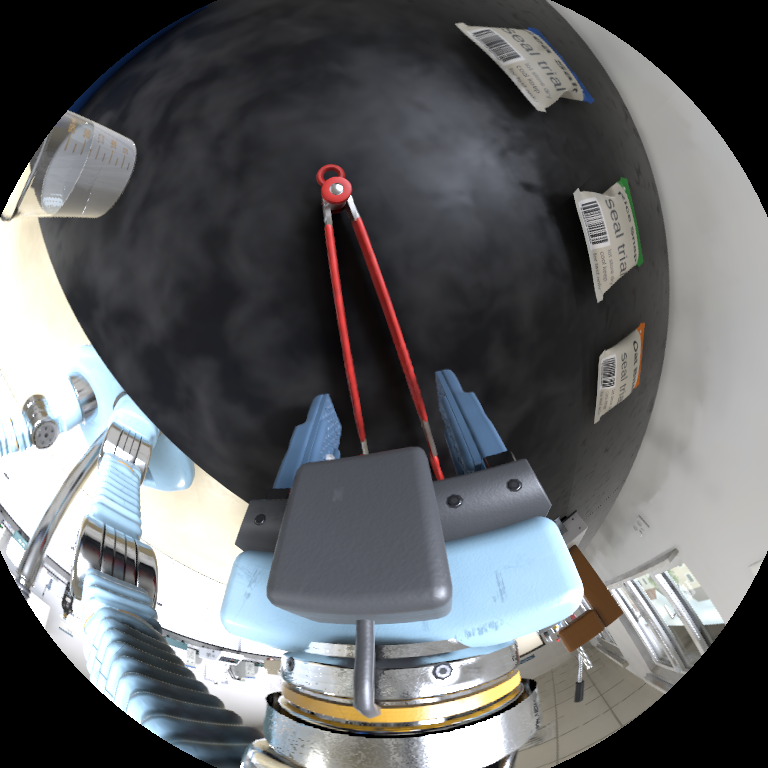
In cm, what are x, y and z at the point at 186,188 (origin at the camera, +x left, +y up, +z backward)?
(13.0, 12.9, -9.3)

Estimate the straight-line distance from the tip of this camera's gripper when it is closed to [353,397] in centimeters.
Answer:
2.1

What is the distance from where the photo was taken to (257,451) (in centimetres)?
19.1

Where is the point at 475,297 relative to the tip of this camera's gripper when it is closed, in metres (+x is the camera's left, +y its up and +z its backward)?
(-0.068, 0.076, -0.016)

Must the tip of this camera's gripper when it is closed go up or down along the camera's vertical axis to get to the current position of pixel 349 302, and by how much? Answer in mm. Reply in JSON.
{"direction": "up", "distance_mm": 64}

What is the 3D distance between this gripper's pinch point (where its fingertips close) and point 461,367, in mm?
78

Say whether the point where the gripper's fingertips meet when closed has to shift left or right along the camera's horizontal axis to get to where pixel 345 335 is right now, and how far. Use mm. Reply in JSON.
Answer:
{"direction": "left", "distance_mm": 23}

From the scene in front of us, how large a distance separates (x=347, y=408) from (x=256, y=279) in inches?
4.50

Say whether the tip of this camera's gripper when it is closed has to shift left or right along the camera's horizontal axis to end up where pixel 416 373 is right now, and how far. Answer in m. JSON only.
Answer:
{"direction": "right", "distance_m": 0.024}

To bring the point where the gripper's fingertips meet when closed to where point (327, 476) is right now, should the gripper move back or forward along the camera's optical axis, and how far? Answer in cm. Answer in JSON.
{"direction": "back", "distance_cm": 10.6}

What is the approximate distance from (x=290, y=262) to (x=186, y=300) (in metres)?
0.08

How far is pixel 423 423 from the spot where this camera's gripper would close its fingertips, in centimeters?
5.9

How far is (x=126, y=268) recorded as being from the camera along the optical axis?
100 mm

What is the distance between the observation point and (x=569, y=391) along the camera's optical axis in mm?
250

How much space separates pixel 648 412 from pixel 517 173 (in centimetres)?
70.2

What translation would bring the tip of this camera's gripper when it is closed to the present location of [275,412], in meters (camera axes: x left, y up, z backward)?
(0.084, -0.011, -0.022)

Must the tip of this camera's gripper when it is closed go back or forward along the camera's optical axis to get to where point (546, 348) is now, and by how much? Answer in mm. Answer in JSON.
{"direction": "forward", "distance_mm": 54}

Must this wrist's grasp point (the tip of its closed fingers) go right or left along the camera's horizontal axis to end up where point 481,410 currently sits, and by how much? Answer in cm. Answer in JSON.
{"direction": "right", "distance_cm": 4.3}

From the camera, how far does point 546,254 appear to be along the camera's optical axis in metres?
0.17

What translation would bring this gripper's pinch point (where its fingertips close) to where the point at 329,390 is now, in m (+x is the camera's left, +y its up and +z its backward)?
(0.041, 0.006, -0.024)
